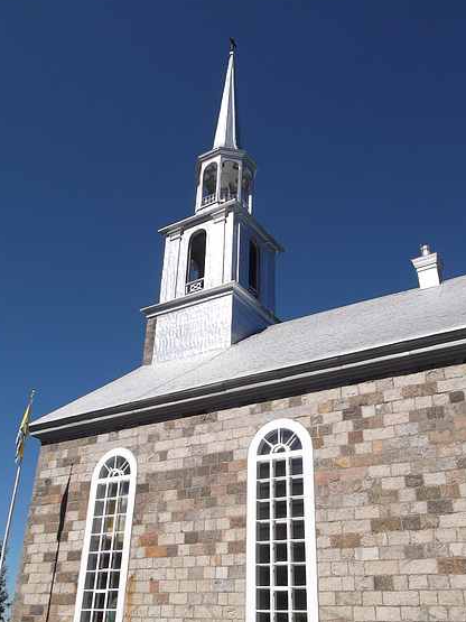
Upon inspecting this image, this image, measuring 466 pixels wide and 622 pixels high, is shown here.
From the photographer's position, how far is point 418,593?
7.95m

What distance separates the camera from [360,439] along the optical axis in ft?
30.8

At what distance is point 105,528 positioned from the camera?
11.6m

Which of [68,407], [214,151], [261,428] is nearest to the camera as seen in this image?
[261,428]

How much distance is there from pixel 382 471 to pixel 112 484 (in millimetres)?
5694

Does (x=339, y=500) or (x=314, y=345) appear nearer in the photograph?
(x=339, y=500)

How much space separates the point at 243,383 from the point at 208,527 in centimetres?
259

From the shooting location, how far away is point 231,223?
59.3 feet

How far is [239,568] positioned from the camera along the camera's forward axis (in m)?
9.52

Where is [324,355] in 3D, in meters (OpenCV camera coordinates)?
(1.58, 0.78, 10.29)

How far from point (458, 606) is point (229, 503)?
3.93 metres

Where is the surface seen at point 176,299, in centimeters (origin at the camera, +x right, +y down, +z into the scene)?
(-167, -33, 1746)

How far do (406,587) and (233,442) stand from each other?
3807mm

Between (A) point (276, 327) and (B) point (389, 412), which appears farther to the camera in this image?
(A) point (276, 327)

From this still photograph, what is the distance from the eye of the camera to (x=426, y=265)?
14.6 meters

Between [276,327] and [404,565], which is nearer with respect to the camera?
[404,565]

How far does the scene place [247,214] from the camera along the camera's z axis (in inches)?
735

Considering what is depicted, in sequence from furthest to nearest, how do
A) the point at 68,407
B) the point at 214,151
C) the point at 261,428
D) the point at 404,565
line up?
the point at 214,151 → the point at 68,407 → the point at 261,428 → the point at 404,565

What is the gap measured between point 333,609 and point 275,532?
4.90ft

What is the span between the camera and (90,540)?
11565mm

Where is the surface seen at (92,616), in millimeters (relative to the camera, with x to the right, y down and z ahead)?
(-2613, 5684, 10826)

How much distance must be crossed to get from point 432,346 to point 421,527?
8.83 ft

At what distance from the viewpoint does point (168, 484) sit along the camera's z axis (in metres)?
11.1
